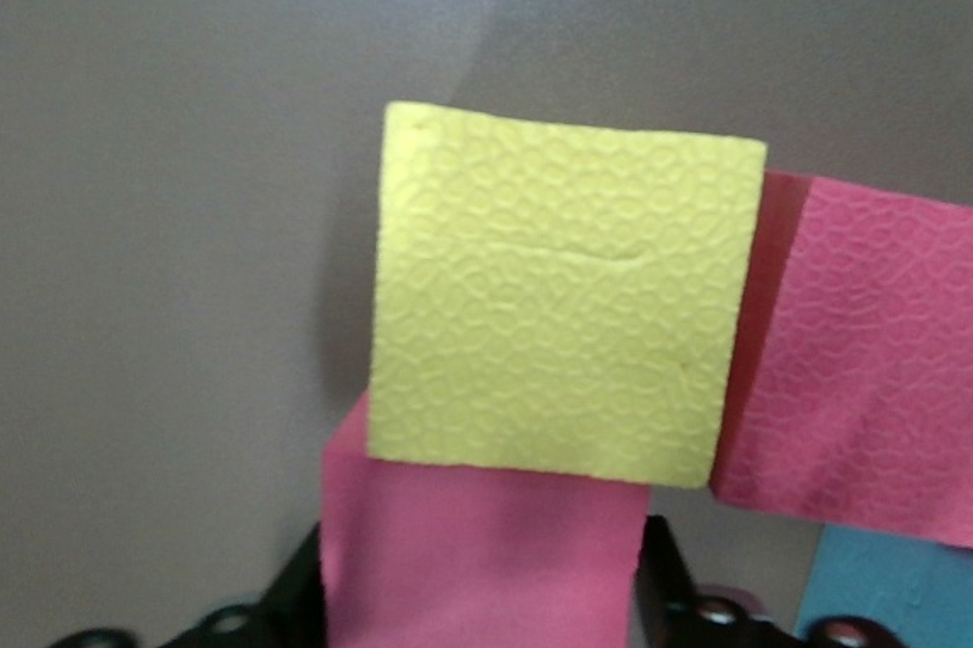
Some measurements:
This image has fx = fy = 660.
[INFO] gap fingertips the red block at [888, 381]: 10 cm
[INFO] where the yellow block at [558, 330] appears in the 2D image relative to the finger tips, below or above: above
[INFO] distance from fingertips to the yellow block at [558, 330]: 8 cm
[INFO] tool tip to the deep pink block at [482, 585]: 4 cm
